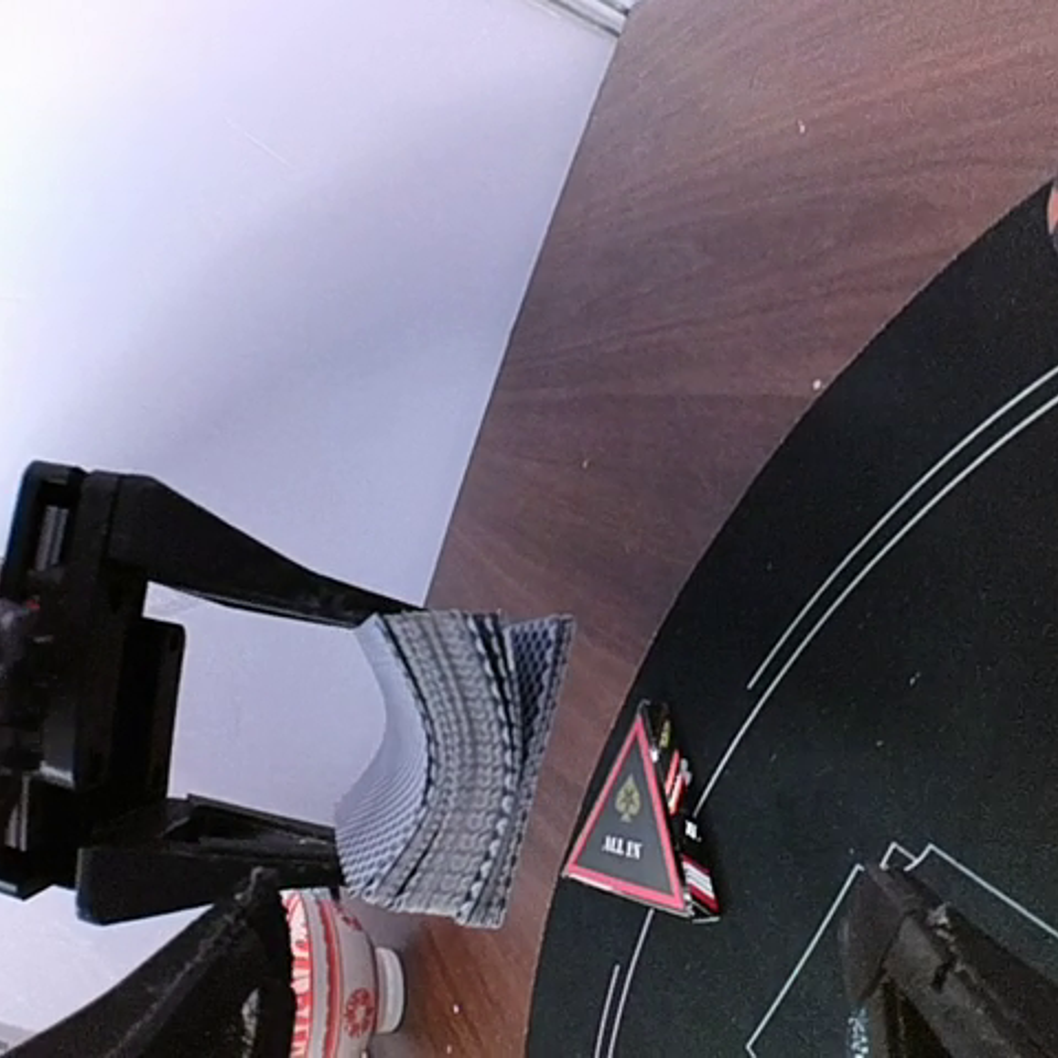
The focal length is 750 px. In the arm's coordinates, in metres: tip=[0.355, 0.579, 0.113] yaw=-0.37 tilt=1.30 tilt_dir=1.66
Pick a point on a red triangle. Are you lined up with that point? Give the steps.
Red triangle: at (646, 876)
Going straight down, the gripper lands at: (925, 910)
Offset right in the image ~ -0.080 m
Offset up in the image ~ 0.023 m
Image right, in the arm's axes = (cos(yaw), sin(yaw)) = (cos(-0.37), sin(-0.37)) = (0.932, -0.362)
Image up, in the arm's axes = (-sin(yaw), cos(yaw)) = (0.362, 0.932)
Move = offset right * image right + offset up * image up = -0.080 * (0.932, -0.362) + 0.023 * (0.362, 0.932) = (-0.066, 0.050) m
Target = tip + move = (0.355, 0.579) + (-0.066, 0.050) = (0.289, 0.629) m
Length of the move = sqrt((-0.066)**2 + 0.050**2) = 0.083 m
Lined up (within 0.02 m)? 0.083 >= 0.02, so no
